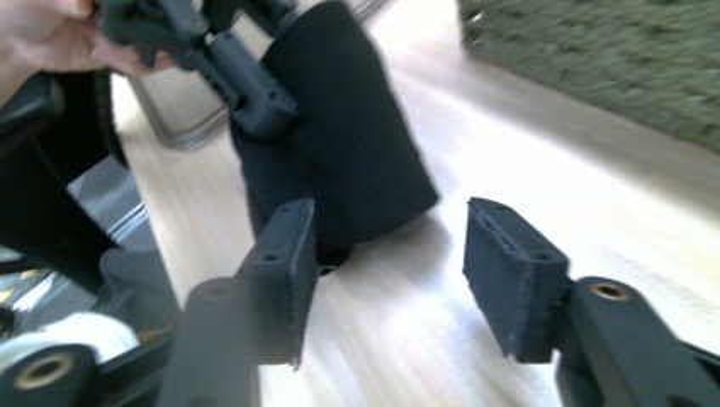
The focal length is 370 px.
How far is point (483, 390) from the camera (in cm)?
11.7
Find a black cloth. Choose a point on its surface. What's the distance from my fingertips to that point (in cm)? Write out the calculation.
Where the fingertips would meet: at (388, 223), depth ≈ 11.2 cm
Black cloth: at (345, 161), depth ≈ 13.8 cm
Ahead = object depth - fingertip depth = 13.8 - 11.2 = 2.6 cm
Right of the fingertips ≈ -1.4 cm
Down from the fingertips ≈ -2.2 cm
Distance = √(ahead² + right² + down²) = √(2.6² + (-1.4)² + (-2.2)²) = 3.7 cm
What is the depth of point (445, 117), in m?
0.19
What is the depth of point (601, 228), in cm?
13.1
